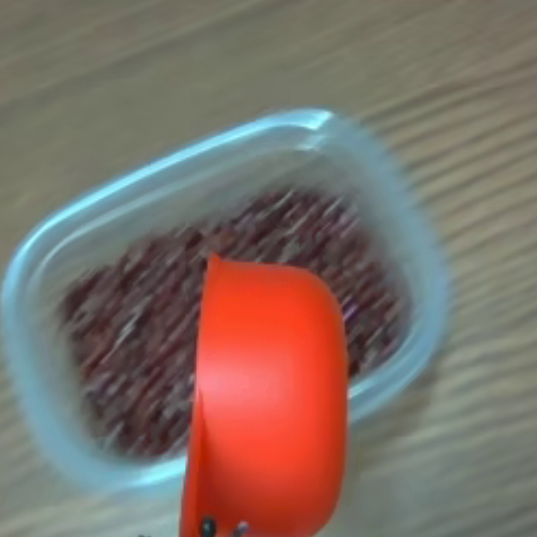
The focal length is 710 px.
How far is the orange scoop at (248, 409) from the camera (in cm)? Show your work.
Physical size ≈ 2.5 cm
Edges: (195, 404), (345, 419)
Size in the image = √((345 − 195)² + (419 − 404)²) = 151 px
Distance = focal length × physical size ÷ size in the image = 710 × 2.5 ÷ 151 = 11.8 cm
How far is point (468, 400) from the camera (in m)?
0.306
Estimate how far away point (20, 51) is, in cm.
38.8
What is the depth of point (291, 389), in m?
0.111
